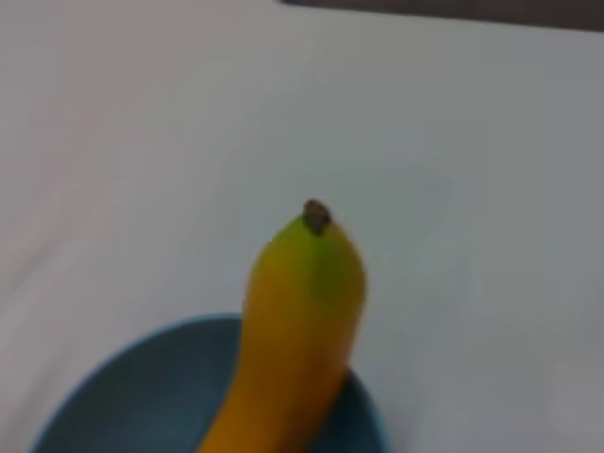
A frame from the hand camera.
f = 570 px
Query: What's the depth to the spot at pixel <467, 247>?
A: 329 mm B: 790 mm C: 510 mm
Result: A
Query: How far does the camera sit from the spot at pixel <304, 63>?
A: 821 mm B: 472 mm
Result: B
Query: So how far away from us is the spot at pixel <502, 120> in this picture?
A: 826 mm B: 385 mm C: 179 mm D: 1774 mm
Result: B
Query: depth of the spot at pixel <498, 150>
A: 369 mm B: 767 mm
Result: A
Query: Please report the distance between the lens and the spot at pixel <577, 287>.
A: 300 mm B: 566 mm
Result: A
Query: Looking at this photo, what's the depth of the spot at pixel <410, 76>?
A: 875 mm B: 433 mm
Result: B
